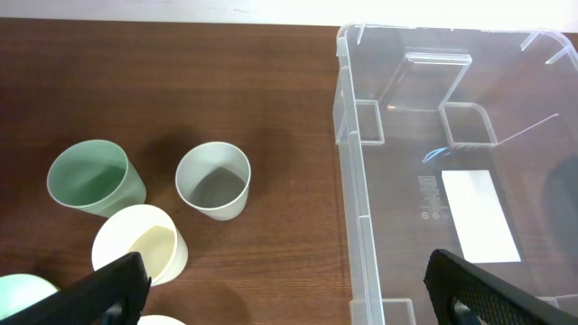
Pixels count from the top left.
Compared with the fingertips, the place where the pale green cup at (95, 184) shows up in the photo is higher.
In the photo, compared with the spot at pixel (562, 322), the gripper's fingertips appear higher.
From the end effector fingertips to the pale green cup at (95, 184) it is 35.1 centimeters.
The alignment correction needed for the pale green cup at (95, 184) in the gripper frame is 23.7 centimeters to the left and 10.8 centimeters down.
